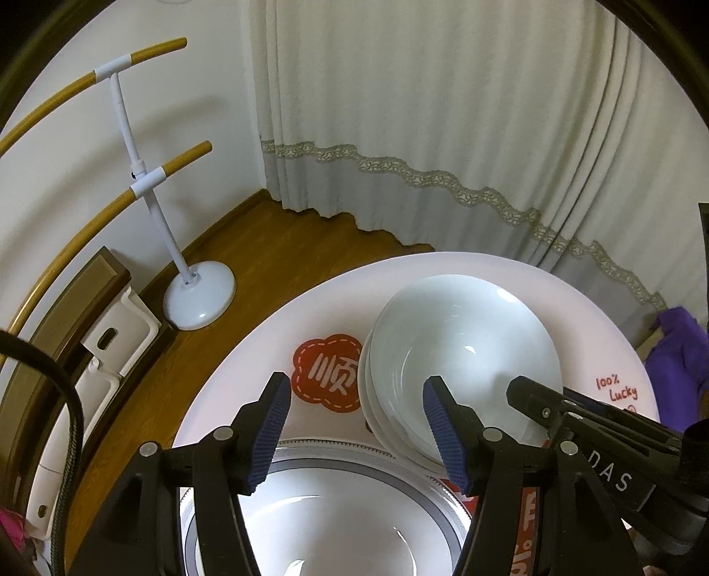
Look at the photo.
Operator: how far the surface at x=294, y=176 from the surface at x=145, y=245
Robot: roughly 82.4 cm
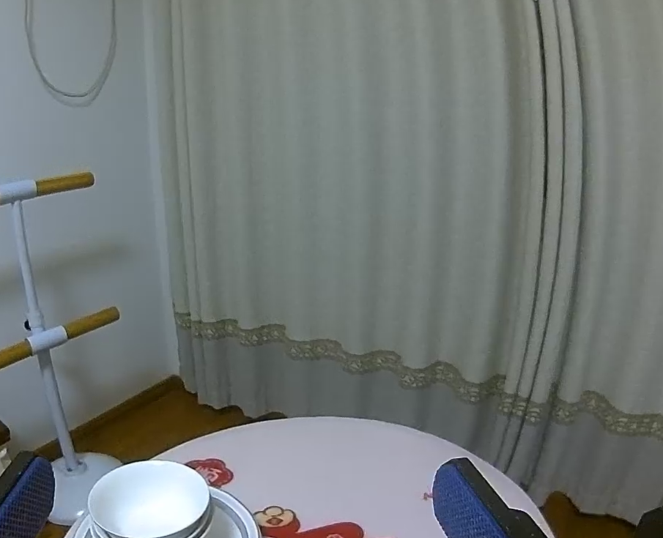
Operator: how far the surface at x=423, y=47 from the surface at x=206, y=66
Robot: roughly 84.2 cm
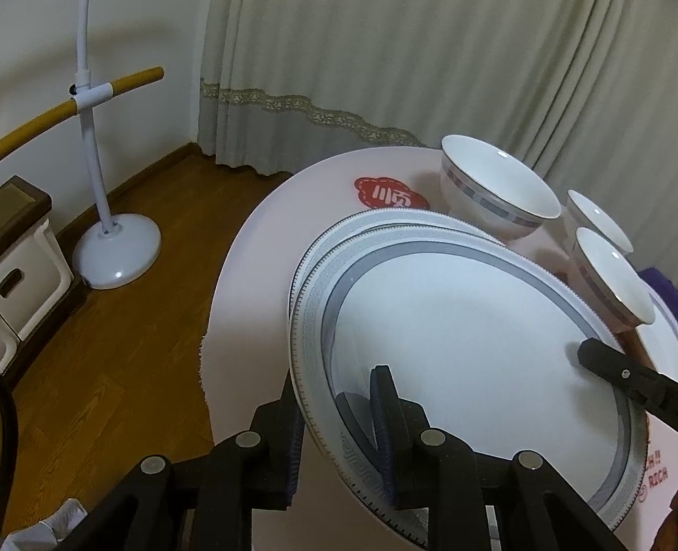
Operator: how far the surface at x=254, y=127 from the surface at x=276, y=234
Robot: roughly 144.4 cm
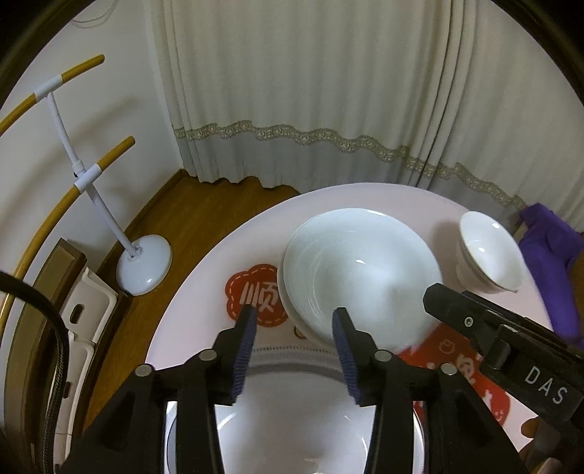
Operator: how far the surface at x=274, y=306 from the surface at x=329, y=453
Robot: roughly 15.1 cm
